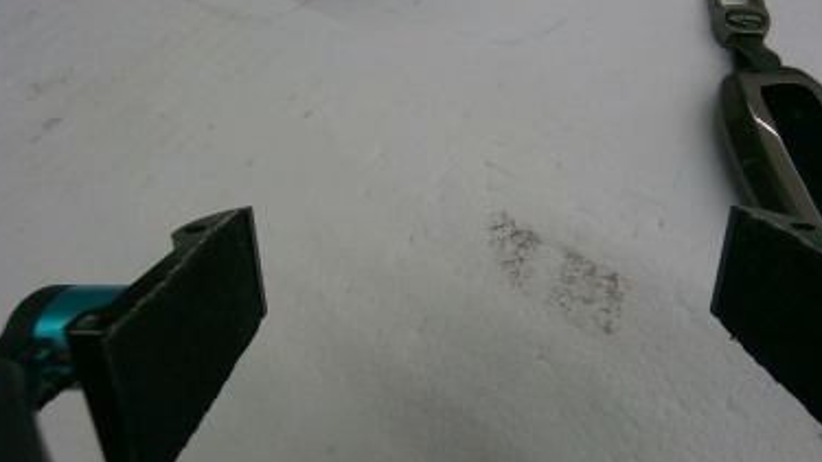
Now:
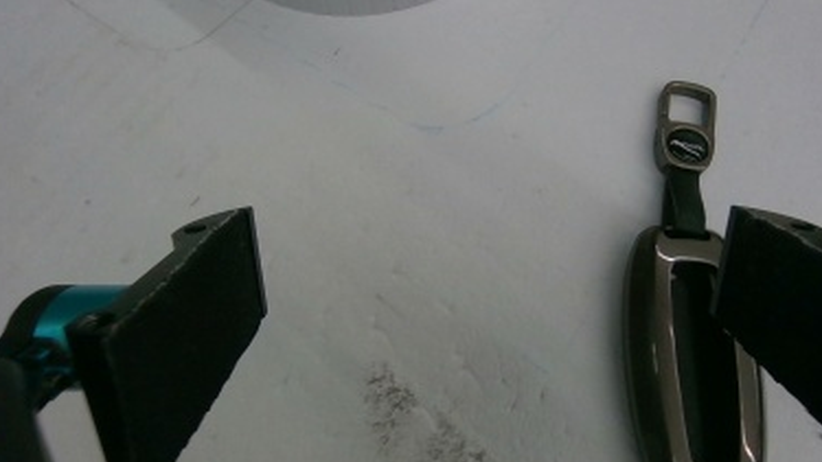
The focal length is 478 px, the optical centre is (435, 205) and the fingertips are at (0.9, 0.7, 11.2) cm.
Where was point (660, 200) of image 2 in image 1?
[730, 66]
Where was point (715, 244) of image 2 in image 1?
[795, 74]
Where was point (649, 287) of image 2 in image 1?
[744, 108]
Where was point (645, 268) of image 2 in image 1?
[734, 99]
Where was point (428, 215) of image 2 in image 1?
[520, 100]
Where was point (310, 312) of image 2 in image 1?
[425, 181]
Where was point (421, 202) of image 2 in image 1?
[512, 92]
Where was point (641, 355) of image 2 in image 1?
[754, 164]
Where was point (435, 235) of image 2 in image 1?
[530, 114]
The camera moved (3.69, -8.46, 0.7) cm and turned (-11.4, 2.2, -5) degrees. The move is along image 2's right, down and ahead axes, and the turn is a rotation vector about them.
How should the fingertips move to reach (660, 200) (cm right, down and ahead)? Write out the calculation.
In image 1: (730, 66)
Lens distortion: small
Corrected for the turn = (730, 66) rotated by (11.4, -2.2, 5) degrees = (742, -12)
Shift in y = -12 − 200 = -212 px
Pixels from centre = -12 − 205 = -217 px
Depth = (focal length × move down − pixels from centre × move ahead) / shift = (478 × (-8.46) − (-217) × 0.7) / (-212) = (-4043.88 − (-151.9)) / (-212) = -3891.98 / (-212) = 18.4 cm
Right of the camera = (x − centre x) × depth / focal length = (660 − 435) × 18.4 / 478 = 8.7 cm
Down from the camera = (y − centre y) × depth / focal length = (200 − 205) × 18.4 / 478 = -0.2 cm
From the fingertips = (right, down, depth) − fingertips = (8.7, -0.2, 18.4) − (0.9, 0.7, 11.2) = (7.8, -0.9, 7.2) cm
Would the fingertips close on that exact spot? no
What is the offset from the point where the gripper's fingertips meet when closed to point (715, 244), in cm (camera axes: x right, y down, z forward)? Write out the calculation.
In image 1: (795, 74)
Lens distortion: small
Corrected for the turn = (795, 74) rotated by (11.4, -2.2, 5) degrees = (806, 4)
Shift in y = 4 − 244 = -240 px
Pixels from centre = 4 − 205 = -201 px
Depth = (focal length × move down − pixels from centre × move ahead) / shift = (478 × (-8.46) − (-201) × 0.7) / (-240) = (-4043.88 − (-140.7)) / (-240) = -3903.18 / (-240) = 16.3 cm
Right of the camera = (x − centre x) × depth / focal length = (715 − 435) × 16.3 / 478 = 9.5 cm
Down from the camera = (y − centre y) × depth / focal length = (244 − 205) × 16.3 / 478 = 1.3 cm
From the fingertips = (right, down, depth) − fingertips = (9.5, 1.3, 16.3) − (0.9, 0.7, 11.2) = (8.6, 0.6, 5.1) cm
Would the fingertips close on that exact spot? no
